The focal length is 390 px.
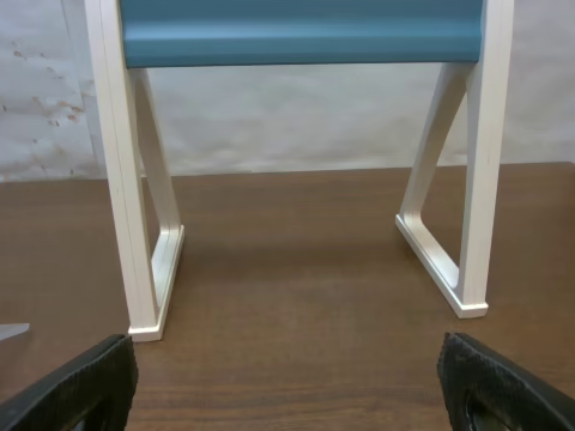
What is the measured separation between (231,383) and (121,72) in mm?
239

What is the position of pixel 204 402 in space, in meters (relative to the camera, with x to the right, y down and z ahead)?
(-0.060, 0.135, 0.281)

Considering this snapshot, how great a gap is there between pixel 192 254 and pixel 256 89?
0.28 meters

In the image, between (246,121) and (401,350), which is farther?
(246,121)

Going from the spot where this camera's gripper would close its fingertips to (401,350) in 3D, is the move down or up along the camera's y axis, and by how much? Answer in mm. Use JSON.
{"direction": "down", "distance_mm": 80}

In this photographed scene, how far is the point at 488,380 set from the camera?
0.08m

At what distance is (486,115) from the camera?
299mm

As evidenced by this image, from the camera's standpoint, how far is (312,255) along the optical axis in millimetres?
440

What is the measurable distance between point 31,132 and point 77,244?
0.24 m

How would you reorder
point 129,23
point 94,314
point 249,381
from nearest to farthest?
point 129,23
point 249,381
point 94,314

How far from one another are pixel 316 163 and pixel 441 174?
0.660 ft

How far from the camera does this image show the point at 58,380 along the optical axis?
0.232 ft

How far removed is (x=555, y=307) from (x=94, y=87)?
621 millimetres

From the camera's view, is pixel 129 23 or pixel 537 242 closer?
pixel 129 23

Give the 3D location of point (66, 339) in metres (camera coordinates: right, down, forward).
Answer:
(-0.188, 0.105, 0.331)

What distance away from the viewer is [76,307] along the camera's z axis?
1.194 feet

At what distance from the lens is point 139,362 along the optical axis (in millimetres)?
312

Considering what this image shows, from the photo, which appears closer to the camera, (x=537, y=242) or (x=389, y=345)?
(x=389, y=345)

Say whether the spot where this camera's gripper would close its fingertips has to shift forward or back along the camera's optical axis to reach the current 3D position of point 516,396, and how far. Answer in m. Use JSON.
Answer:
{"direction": "back", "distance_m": 0.030}

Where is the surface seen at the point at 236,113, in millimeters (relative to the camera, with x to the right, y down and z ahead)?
(-77, -156, 596)

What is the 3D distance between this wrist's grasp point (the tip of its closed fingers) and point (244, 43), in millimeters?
238

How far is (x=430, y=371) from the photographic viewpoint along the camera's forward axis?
0.30 meters

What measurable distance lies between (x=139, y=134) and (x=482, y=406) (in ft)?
1.13

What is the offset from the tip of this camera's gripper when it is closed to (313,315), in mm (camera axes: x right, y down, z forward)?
(23, 60, 259)

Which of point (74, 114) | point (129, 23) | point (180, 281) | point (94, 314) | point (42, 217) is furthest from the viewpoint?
point (74, 114)

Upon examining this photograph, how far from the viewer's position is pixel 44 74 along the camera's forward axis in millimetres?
544

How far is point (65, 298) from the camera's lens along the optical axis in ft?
1.23
